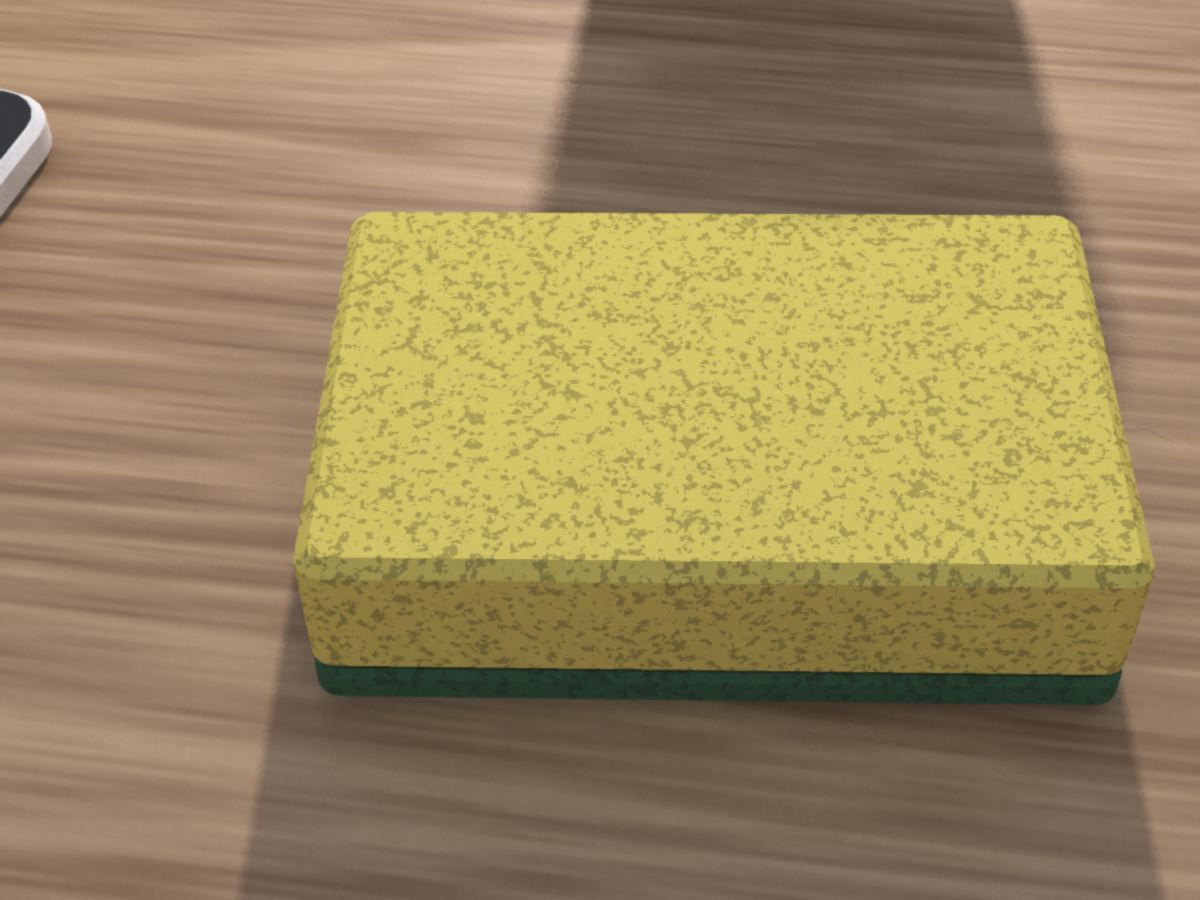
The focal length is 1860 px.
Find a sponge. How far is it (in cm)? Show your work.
Pixel: (720, 462)
Edges: (311, 456), (1130, 460)
Size in the image = sqrt((1130 - 311)^2 + (460 - 456)^2) = 819 px
Real size: about 10.8 cm
Distance = focal length * real size / size in the image = 1860 * 10.8 / 819 = 24.5 cm
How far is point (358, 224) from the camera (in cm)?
27.9
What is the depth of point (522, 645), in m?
0.244
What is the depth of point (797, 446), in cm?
24.6
